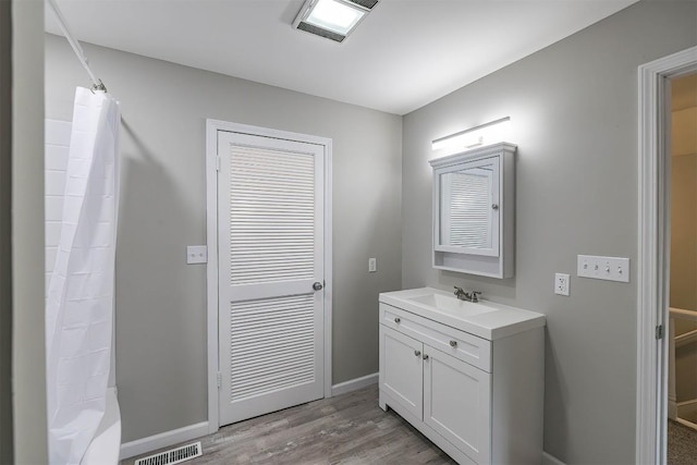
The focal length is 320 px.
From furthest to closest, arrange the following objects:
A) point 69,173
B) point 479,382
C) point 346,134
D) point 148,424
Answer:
point 346,134 > point 148,424 > point 479,382 > point 69,173

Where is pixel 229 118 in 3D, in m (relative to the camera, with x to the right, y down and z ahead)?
(-0.85, -0.82, 2.29)

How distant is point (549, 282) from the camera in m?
1.91

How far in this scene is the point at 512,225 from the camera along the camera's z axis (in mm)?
2100

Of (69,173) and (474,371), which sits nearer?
(69,173)

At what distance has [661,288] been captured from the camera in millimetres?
1499

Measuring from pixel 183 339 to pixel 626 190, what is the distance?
106 inches

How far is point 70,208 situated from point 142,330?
0.96 meters

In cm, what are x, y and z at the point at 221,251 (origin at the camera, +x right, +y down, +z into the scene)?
(-89, 13, 227)

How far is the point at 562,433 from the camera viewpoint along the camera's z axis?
1831mm

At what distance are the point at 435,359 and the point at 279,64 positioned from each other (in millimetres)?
2176

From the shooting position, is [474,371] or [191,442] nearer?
[474,371]

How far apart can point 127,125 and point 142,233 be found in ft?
2.20

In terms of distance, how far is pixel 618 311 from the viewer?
161cm

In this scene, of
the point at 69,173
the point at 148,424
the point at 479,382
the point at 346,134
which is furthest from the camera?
the point at 346,134

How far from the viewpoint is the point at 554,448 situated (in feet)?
6.12

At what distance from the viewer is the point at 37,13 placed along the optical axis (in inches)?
11.0

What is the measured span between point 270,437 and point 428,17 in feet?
8.95

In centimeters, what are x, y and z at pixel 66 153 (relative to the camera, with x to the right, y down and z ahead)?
(-130, -37, 148)

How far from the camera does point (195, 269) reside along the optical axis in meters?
2.19

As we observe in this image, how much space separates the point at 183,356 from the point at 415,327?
157 centimetres

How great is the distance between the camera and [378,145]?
2971 mm

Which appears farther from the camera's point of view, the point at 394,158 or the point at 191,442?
the point at 394,158
